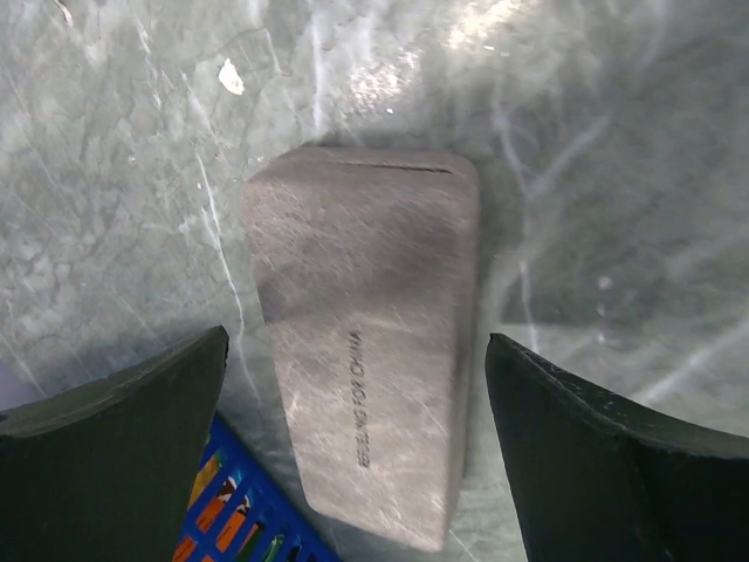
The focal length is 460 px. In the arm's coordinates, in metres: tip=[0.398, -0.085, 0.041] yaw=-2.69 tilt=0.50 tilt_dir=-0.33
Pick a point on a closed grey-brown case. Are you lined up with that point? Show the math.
Closed grey-brown case: pixel (363, 328)
Spot straight below the gripper: (354, 338)
Gap right in the image ≈ 0.006 m
Gap up in the image ≈ 0.009 m
Image right, in the arm's axes = (cos(yaw), sin(yaw)) = (cos(-2.69), sin(-2.69)) = (-0.900, -0.436)
Image up, in the arm's axes = (-sin(yaw), cos(yaw)) = (0.436, -0.900)
Move = gap right × image right + gap up × image up = 0.006 × (-0.900, -0.436) + 0.009 × (0.436, -0.900) = (-0.001, -0.011) m
Goal = tip + move = (0.398, -0.085) + (-0.001, -0.011) = (0.397, -0.096) m
Length of the move = √((-0.001)² + (-0.011)²) = 0.011 m
Lined up (within 0.02 m)? 0.011 < 0.02, so yes
